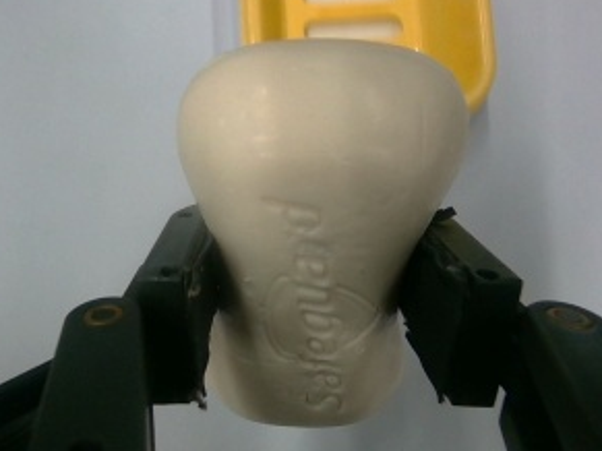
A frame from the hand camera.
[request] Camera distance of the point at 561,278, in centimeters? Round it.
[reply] 21 cm
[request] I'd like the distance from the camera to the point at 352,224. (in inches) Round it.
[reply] 3 in
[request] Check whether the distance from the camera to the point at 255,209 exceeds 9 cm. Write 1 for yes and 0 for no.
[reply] 0
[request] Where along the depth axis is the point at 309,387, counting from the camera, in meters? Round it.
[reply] 0.08 m
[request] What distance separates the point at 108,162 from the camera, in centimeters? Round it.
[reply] 19 cm
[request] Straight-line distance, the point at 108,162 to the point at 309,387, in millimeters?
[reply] 152 mm
